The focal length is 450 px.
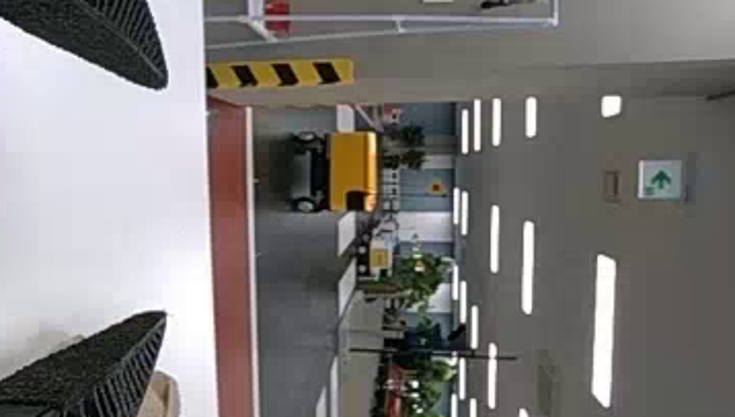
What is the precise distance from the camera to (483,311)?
9.940m

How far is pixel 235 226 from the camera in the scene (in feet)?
8.944

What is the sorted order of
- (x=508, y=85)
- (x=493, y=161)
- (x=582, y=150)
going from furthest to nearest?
(x=493, y=161), (x=582, y=150), (x=508, y=85)

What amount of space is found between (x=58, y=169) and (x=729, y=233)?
117.17 inches

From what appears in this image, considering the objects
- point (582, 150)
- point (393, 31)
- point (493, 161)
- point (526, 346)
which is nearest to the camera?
point (393, 31)

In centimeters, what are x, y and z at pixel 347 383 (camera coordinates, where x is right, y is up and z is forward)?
(-33.4, -291.7, 747.4)

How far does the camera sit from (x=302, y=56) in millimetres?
1911

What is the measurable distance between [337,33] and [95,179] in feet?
5.257

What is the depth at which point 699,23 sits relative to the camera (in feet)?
5.743

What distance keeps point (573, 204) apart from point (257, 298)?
3277mm

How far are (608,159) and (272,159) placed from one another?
109.80 inches

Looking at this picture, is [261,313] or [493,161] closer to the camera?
[261,313]

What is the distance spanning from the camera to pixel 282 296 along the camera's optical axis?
12.493 ft

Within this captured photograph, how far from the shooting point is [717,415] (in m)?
2.529

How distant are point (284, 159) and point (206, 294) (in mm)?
3361

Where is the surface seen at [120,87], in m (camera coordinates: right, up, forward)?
(-0.216, 0.106, 0.373)

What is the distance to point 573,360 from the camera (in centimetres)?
461.6

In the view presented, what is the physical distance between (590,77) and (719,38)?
0.450 meters

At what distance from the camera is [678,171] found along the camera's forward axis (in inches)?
105.64

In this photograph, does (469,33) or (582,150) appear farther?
(582,150)

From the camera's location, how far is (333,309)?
643.2 centimetres

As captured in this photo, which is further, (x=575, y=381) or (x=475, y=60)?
(x=575, y=381)

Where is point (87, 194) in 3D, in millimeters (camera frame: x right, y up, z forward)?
(-221, 11, 337)
